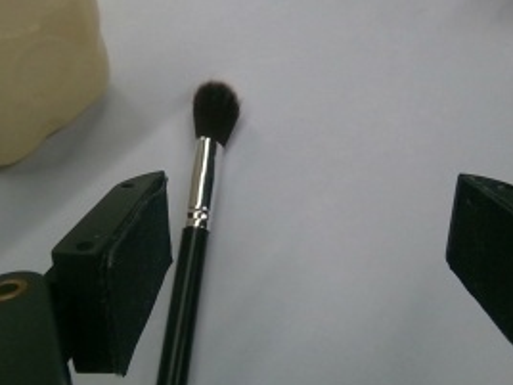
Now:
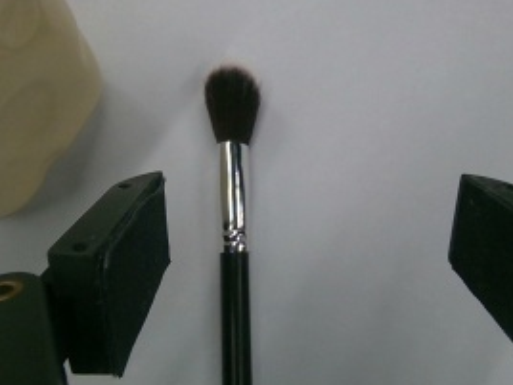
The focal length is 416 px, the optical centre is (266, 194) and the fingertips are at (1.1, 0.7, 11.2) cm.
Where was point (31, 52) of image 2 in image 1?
[59, 13]
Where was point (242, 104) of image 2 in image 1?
[223, 113]
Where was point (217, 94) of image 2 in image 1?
[203, 102]
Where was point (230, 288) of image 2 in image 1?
[185, 259]
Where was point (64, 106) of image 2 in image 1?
[73, 78]
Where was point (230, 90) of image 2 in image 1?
[215, 101]
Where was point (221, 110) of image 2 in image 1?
[204, 112]
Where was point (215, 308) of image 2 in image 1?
[168, 280]
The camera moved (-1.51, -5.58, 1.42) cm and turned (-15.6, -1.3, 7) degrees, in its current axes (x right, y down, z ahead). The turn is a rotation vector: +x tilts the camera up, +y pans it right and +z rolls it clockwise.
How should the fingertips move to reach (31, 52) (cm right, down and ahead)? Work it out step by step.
Match in image 1: (59, 13)
Lens distortion: small
With the camera's turn undone = (59, 13) rotated by (15.6, 1.3, -7) degrees = (6, -107)
Shift in y = -107 - 52 = -159 px
Pixels from centre = -107 - 194 = -301 px
Depth = (focal length * move down - pixels from centre * move ahead) / shift = (416 * (-5.58) - (-301) * 1.42) / (-159) = (-2321.28 - (-427.42)) / (-159) = -1893.86 / (-159) = 11.9 cm
Right of the camera = (x - centre x) * depth / focal length = (31 - 266) * 11.9 / 416 = -6.7 cm
Down from the camera = (y - centre y) * depth / focal length = (52 - 194) * 11.9 / 416 = -4.1 cm
From the fingertips = (right, down, depth) - fingertips = (-6.7, -4.1, 11.9) - (1.1, 0.7, 11.2) = (-7.8, -4.8, 0.7) cm
Between the fingers? no
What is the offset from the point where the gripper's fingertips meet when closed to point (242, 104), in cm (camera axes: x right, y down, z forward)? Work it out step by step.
Match in image 1: (223, 113)
Lens distortion: small
With the camera's turn undone = (223, 113) rotated by (15.6, 1.3, -7) degrees = (211, -8)
Shift in y = -8 - 104 = -112 px
Pixels from centre = -8 - 194 = -202 px
Depth = (focal length * move down - pixels from centre * move ahead) / shift = (416 * (-5.58) - (-202) * 1.42) / (-112) = (-2321.28 - (-286.84)) / (-112) = -2034.44 / (-112) = 18.2 cm
Right of the camera = (x - centre x) * depth / focal length = (242 - 266) * 18.2 / 416 = -1.0 cm
Down from the camera = (y - centre y) * depth / focal length = (104 - 194) * 18.2 / 416 = -3.9 cm
From the fingertips = (right, down, depth) - fingertips = (-1.0, -3.9, 18.2) - (1.1, 0.7, 11.2) = (-2.1, -4.6, 7.0) cm
Between the fingers? no
